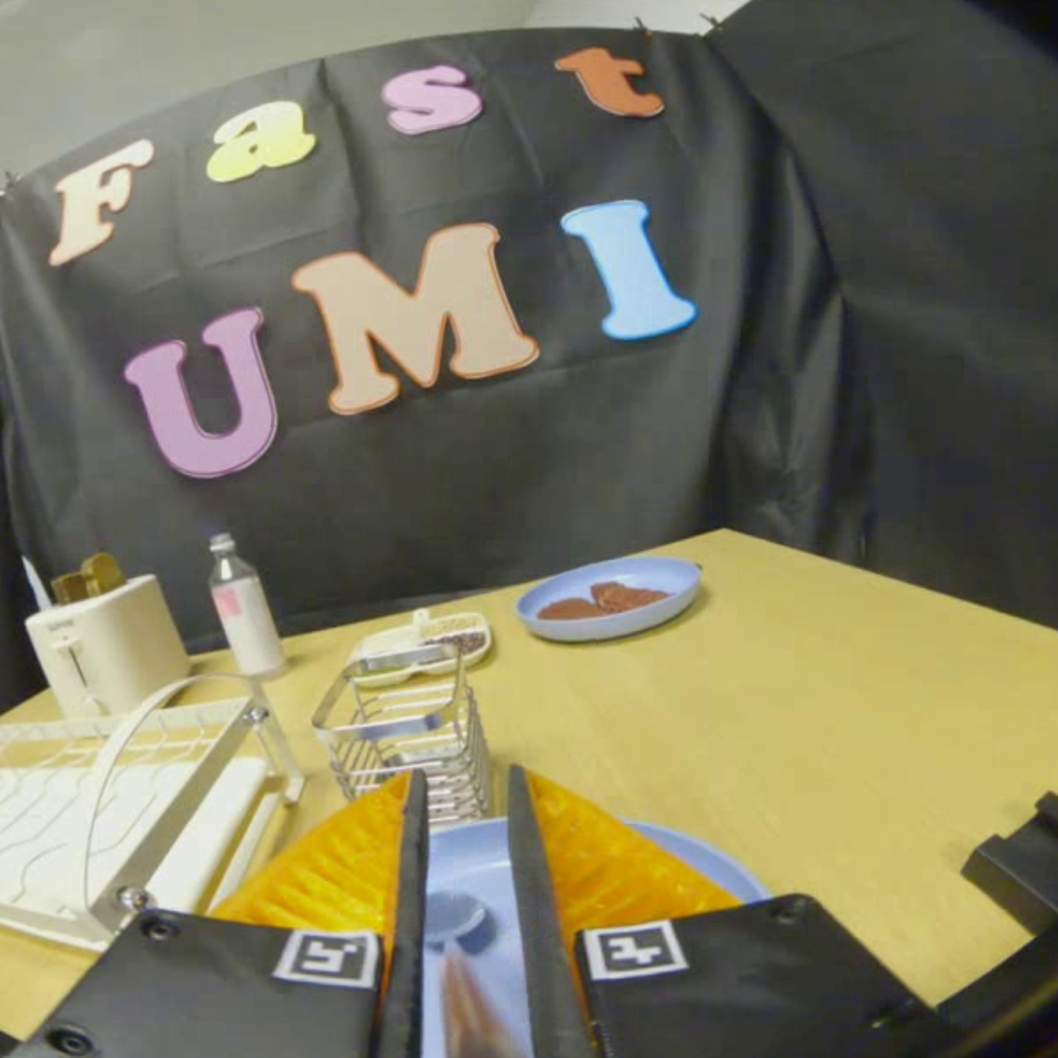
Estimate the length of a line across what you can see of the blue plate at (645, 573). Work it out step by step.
True span ~ 19.0 cm
Opposite edges: (518, 614), (696, 585)
Apparent span = sqrt((696 - 518)**2 + (614 - 585)**2) = 180 px
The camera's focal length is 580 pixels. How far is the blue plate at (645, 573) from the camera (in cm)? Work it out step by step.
Depth = focal length * true span / apparent span = 580 * 19.0 / 180 = 61.2 cm
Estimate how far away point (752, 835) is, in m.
0.216
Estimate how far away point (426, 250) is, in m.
0.879
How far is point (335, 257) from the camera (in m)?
0.886
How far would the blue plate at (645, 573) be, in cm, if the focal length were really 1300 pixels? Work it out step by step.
Depth = focal length * true span / apparent span = 1300 * 19.0 / 180 = 137.2 cm
